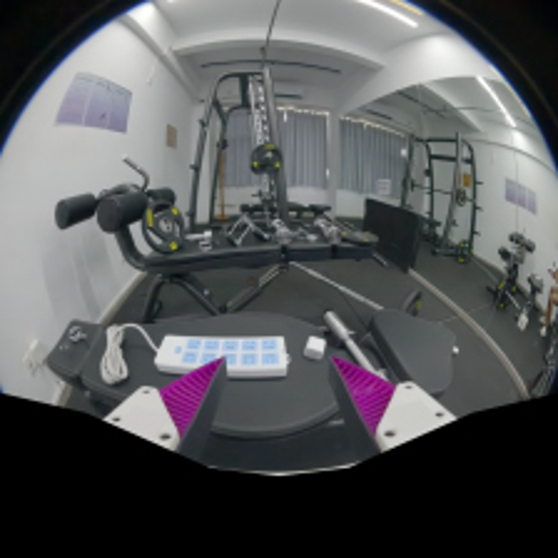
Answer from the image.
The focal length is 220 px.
Of the two, the point at (372, 148) and the point at (225, 275), which one is farther back?
point at (372, 148)
Of the two, the point at (307, 163) and the point at (153, 260), which one is farther back?
point at (307, 163)
Of the two, the point at (422, 200) and the point at (208, 105), which one is farther back?
point at (422, 200)
Estimate the distance that separates the point at (372, 148) and the point at (208, 105). I need it in metres. Number only.
3.94
What's the straight distance from the point at (307, 163) over to the point at (369, 113)? I need it in metres. Number only.
1.96
